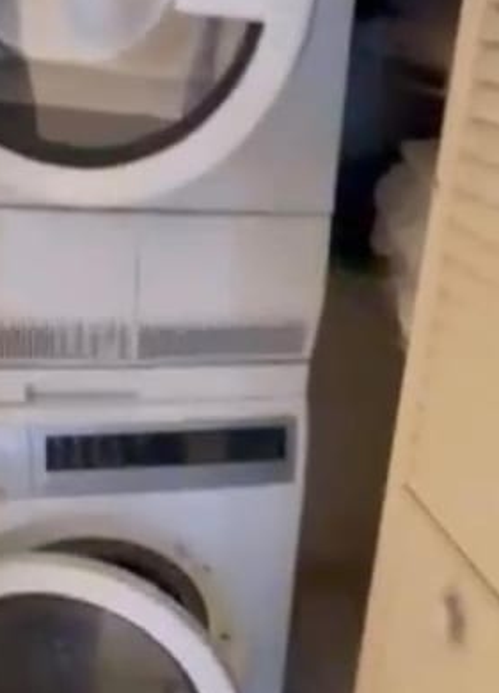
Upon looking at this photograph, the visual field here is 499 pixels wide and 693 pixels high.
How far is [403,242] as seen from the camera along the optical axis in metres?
1.21

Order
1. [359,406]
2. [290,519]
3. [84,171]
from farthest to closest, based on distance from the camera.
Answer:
[359,406] > [290,519] > [84,171]

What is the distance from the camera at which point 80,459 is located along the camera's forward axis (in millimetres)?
1191

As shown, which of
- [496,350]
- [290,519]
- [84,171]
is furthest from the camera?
[290,519]

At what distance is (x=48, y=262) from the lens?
1101mm

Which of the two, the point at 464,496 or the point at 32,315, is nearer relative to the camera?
the point at 464,496

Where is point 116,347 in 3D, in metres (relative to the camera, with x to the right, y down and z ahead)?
(-0.14, 0.00, 1.16)

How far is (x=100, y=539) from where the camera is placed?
4.04 feet

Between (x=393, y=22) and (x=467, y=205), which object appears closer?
(x=467, y=205)

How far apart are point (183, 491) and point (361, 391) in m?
0.71

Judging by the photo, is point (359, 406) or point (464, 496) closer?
point (464, 496)

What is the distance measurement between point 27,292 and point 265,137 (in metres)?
0.28

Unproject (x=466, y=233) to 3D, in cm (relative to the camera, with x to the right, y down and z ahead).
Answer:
(16, -8, 83)

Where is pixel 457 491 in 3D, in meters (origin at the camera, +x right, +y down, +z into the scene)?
(0.16, 0.11, 0.84)

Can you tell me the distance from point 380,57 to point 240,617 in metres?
0.69

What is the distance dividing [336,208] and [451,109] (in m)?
0.54

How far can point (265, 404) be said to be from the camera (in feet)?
4.02

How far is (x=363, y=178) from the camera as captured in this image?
54.3 inches

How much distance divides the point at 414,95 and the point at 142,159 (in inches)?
17.5

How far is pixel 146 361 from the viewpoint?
117cm

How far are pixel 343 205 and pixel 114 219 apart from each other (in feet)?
1.25

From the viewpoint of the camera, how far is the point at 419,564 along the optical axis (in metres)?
0.90

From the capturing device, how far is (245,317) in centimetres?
117
